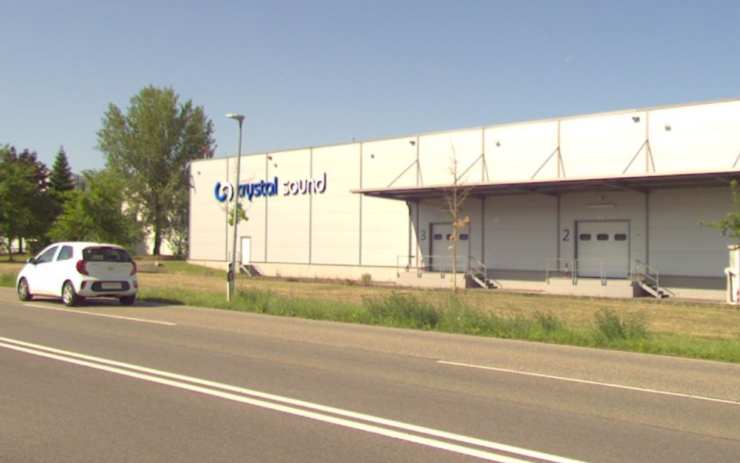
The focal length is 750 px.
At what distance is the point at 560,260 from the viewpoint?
135 feet

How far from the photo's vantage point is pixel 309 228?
54589 millimetres

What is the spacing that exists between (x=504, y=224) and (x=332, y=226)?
14112mm

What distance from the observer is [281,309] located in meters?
16.8

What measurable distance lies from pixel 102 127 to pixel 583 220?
55.6 meters

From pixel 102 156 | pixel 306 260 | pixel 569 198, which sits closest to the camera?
pixel 569 198

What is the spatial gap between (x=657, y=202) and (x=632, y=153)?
2.80 metres

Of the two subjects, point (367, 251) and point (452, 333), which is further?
point (367, 251)

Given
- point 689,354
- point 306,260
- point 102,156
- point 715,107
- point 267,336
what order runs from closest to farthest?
point 689,354 → point 267,336 → point 715,107 → point 306,260 → point 102,156

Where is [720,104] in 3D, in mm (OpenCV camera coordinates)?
(16767, -5923, 35576)

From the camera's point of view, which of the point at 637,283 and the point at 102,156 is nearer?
the point at 637,283

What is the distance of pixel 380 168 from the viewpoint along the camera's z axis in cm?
5004

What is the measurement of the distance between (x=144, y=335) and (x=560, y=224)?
32.5 m

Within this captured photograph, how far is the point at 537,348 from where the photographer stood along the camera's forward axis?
11435 millimetres

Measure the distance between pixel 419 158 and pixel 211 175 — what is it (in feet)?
73.0

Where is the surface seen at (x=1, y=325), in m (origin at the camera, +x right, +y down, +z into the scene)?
(-6.32, 1.56, 13.01)

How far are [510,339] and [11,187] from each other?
151 ft

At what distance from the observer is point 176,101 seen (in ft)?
261

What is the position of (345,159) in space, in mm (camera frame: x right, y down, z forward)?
(-1700, -4902, 52293)

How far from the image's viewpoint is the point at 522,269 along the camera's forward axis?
4272cm

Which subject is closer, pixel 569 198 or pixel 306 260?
pixel 569 198

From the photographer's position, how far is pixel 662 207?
37363mm

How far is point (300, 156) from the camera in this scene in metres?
55.4
